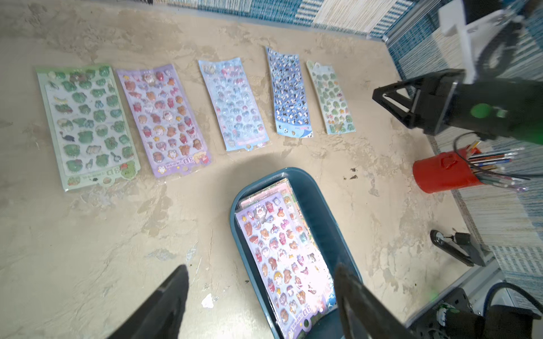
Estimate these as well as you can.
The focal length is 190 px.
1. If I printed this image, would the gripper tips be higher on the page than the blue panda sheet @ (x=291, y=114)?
No.
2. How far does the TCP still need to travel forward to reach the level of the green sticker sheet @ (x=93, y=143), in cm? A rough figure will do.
21 centimetres.
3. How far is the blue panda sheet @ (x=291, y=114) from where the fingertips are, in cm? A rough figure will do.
38 centimetres.
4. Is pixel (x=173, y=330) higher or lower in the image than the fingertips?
Lower.
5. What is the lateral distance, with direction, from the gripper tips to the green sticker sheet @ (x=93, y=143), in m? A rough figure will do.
Left: 0.26 metres.
